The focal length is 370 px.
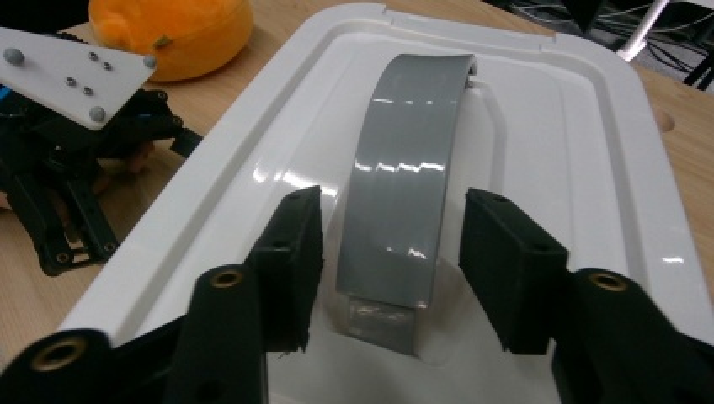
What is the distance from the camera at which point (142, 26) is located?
0.31 meters

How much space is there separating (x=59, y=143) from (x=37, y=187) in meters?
0.03

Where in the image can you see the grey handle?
[408,180]

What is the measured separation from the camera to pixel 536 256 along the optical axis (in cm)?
6.6

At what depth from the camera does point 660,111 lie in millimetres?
363

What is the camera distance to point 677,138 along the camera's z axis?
1.115 feet

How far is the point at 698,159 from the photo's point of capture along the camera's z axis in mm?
324

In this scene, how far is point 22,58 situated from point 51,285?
14.9 cm

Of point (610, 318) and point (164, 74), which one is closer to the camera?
point (610, 318)

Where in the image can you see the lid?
(581, 152)

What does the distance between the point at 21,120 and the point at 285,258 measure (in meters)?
0.20

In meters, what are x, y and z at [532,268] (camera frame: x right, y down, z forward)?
(0.032, 0.012, 0.067)

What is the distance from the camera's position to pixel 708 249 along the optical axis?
268 mm

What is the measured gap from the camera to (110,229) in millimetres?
211

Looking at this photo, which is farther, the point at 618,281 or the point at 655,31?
the point at 655,31

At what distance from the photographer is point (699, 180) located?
1.012 ft

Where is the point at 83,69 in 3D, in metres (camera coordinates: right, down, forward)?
(-0.140, -0.067, 0.186)

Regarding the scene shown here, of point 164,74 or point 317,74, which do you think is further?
point 164,74

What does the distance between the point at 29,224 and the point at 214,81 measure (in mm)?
233
